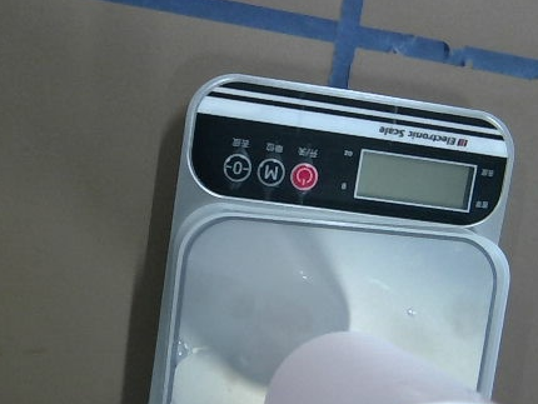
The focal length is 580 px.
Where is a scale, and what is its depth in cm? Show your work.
Position in the image: (337, 208)
Edge pixels: (165, 281), (500, 325)
Size in the image = √((500 − 165)² + (325 − 281)²) = 338 px
Real size ≈ 14.7 cm
Depth = focal length × real size / size in the image = 580 × 14.7 / 338 = 25.2 cm
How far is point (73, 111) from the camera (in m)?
0.255
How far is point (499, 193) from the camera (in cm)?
26.4
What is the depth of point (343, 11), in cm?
26.4
